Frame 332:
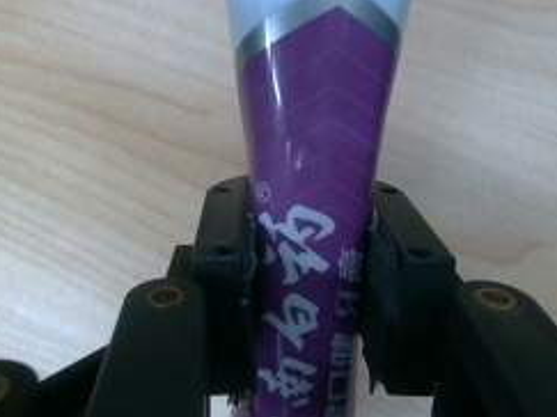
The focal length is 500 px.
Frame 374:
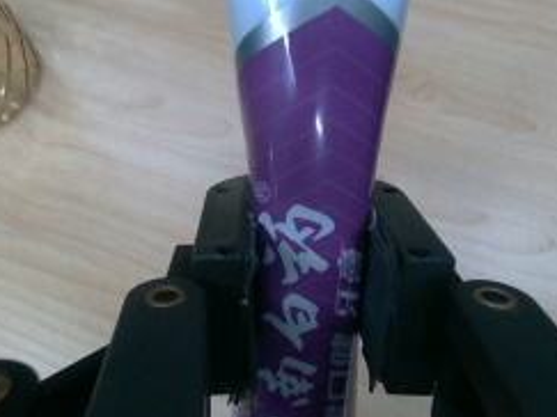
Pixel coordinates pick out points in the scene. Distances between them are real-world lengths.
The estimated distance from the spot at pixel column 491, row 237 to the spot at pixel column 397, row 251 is 0.183 meters.
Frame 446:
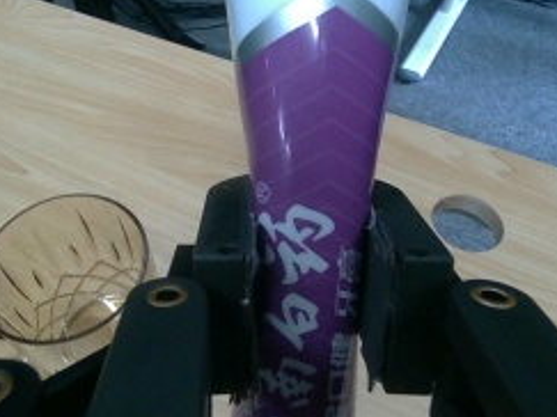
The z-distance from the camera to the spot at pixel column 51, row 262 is 0.265 meters.
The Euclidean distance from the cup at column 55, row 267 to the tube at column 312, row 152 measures 0.232 meters.
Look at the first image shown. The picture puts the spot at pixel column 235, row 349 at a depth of 0.077 meters.
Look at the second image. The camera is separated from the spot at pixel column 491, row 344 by 0.064 meters.
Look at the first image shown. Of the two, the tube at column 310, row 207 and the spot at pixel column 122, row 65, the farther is the spot at pixel column 122, row 65.
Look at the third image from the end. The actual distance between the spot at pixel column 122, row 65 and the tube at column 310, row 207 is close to 0.150 meters.
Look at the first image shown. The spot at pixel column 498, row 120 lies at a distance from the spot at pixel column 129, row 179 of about 0.143 meters.
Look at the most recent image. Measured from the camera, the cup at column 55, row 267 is 0.269 meters away.
